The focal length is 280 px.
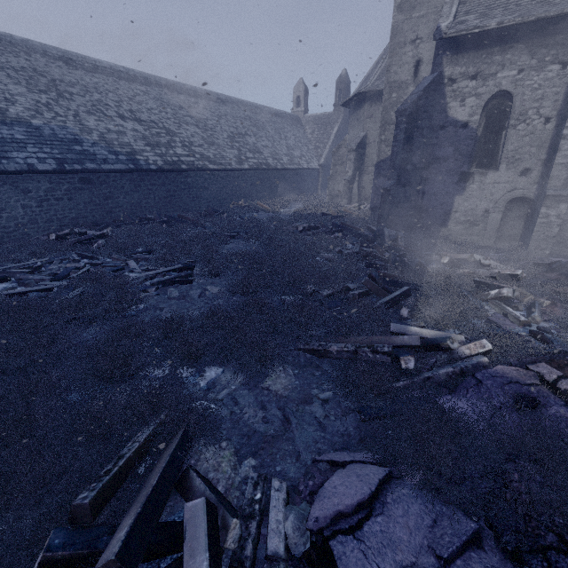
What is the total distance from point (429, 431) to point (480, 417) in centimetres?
59

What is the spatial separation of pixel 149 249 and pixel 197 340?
260 inches

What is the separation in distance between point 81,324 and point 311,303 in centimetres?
442

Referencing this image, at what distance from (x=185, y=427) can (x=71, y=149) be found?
14.6 meters

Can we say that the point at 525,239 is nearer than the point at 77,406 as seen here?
No

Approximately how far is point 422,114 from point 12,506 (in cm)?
1405

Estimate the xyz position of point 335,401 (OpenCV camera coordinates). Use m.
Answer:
(0.69, 1.56, 3.78)

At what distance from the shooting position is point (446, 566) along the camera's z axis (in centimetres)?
210

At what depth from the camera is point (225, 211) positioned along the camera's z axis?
17594 millimetres

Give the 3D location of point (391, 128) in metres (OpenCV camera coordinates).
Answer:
(5.34, -7.71, 14.05)

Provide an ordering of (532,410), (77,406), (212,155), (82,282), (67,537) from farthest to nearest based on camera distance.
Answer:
(212,155) > (82,282) > (77,406) > (532,410) > (67,537)

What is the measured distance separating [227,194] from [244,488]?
64.3 ft

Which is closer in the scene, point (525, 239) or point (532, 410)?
point (532, 410)

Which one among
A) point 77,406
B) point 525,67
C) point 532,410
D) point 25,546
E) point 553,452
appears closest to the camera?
point 25,546

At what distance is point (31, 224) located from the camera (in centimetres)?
1142

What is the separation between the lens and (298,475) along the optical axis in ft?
9.42

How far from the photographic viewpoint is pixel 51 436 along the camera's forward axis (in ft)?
9.68

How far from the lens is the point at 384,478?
102 inches

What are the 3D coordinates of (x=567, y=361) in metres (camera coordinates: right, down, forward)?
(3.61, 0.99, 3.62)

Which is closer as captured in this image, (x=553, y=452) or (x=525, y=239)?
(x=553, y=452)

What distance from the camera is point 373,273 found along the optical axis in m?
6.95

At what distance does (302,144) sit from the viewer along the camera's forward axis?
31203 millimetres

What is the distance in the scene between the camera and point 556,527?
2.22 m
